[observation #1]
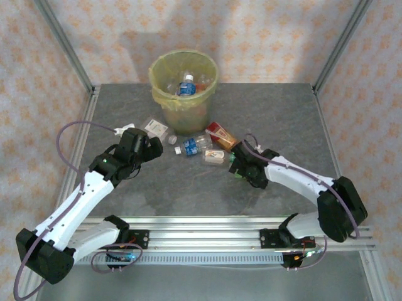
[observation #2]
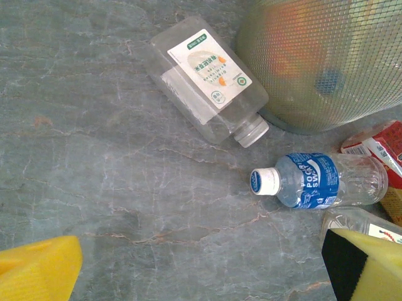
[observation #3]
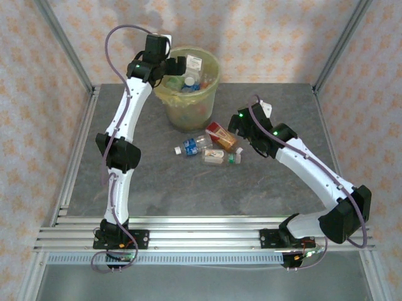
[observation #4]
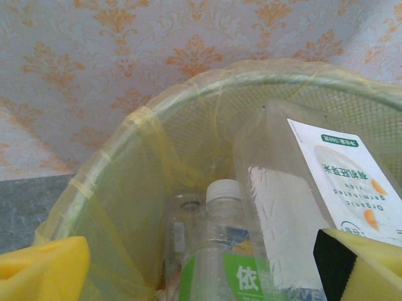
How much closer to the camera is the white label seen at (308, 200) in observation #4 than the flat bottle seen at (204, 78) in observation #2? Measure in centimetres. 15.5 cm
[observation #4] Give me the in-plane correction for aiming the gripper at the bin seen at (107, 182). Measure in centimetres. left by 4.8 cm, up by 0.3 cm
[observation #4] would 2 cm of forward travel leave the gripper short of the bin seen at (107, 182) yes
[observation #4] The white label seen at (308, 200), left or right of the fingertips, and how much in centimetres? right by 5.2 cm
